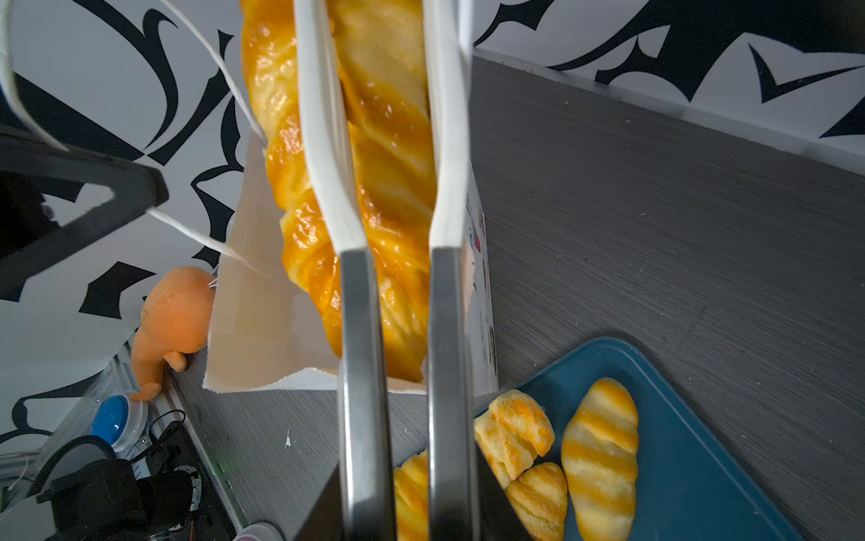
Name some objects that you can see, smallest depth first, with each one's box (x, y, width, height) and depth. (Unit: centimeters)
- blue tray: [519, 338, 283, 203], 26.4 cm
- small bread roll: [561, 378, 78, 163], 26.5 cm
- small bread roll: [505, 463, 62, 78], 27.0 cm
- small bread roll: [474, 390, 81, 99], 28.5 cm
- orange plush toy: [131, 266, 84, 135], 42.8 cm
- blue push button: [91, 395, 38, 50], 47.2 cm

